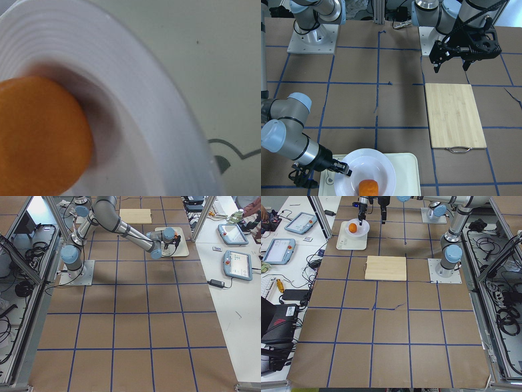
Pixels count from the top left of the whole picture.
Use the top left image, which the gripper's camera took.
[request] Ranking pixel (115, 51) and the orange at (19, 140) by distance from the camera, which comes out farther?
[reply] the orange at (19, 140)
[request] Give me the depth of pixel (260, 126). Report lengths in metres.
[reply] 0.160 metres
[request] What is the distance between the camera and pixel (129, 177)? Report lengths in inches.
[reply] 7.3 inches
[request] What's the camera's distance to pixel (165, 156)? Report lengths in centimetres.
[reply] 11.6 centimetres
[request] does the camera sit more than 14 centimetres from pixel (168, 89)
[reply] nope
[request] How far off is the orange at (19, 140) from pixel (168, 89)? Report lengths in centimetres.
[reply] 9.1 centimetres
